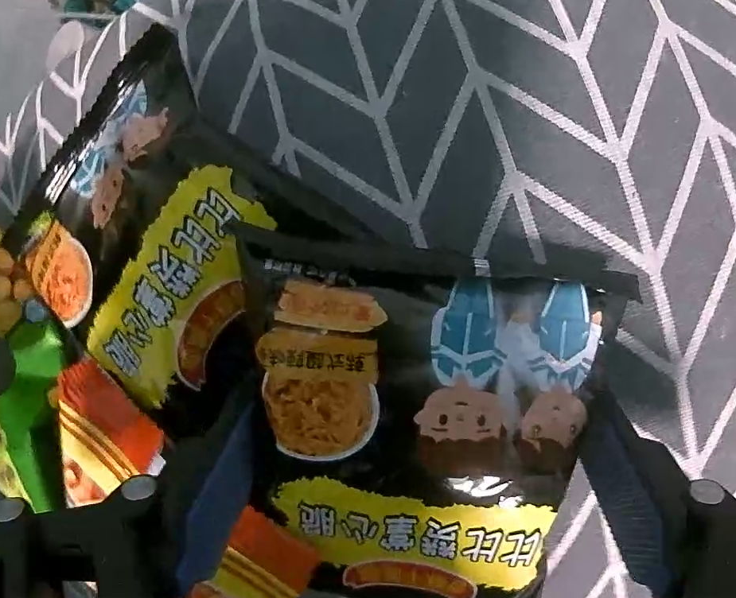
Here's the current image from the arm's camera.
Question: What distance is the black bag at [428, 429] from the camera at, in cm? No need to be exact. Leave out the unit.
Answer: 10

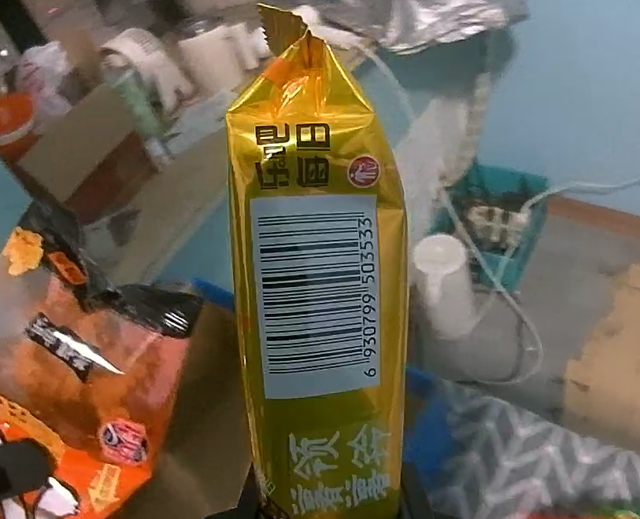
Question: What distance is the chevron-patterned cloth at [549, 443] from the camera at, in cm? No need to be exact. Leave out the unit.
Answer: 31

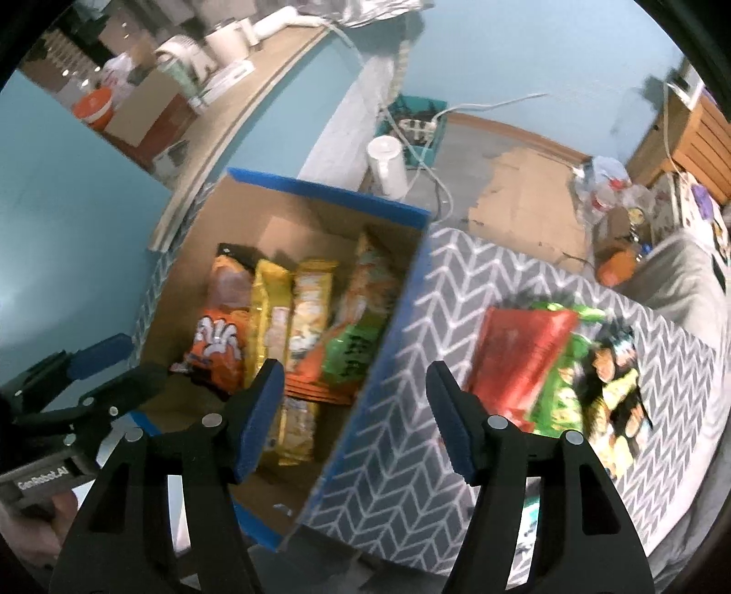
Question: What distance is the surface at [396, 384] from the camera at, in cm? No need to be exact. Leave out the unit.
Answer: 28

